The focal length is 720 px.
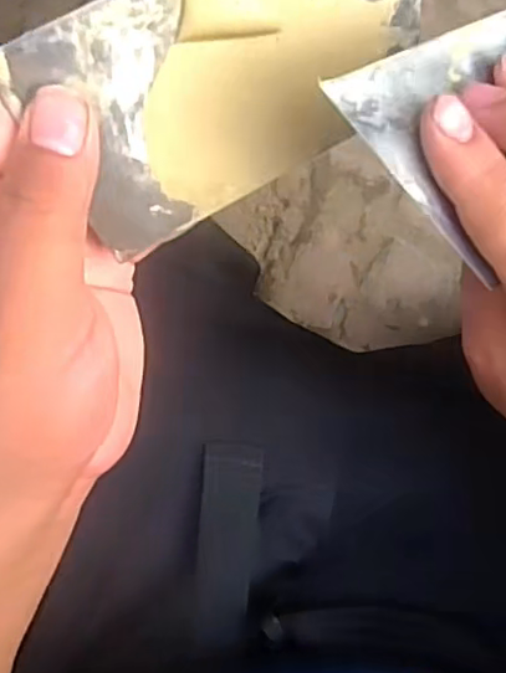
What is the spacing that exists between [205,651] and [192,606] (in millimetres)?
25

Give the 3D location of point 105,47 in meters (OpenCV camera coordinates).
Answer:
(-0.040, -0.083, 0.224)

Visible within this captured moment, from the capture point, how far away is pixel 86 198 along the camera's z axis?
225 mm

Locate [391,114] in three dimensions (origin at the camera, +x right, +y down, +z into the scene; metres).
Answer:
(0.041, -0.064, 0.206)

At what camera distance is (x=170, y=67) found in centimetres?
23.2

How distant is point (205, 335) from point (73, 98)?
21.5 cm

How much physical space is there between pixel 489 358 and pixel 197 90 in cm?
13.2

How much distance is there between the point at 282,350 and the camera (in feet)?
1.37

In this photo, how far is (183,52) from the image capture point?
0.23 meters

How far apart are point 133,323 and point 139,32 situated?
0.11 metres

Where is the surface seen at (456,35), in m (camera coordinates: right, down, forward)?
(0.065, -0.095, 0.222)

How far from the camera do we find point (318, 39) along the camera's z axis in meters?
0.24

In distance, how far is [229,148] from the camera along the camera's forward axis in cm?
25.4

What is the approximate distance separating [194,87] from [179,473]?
9.40 inches

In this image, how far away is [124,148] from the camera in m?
0.24

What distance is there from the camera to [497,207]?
0.20m

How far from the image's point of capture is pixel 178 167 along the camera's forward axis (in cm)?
25.1

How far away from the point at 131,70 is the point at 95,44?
0.01 meters
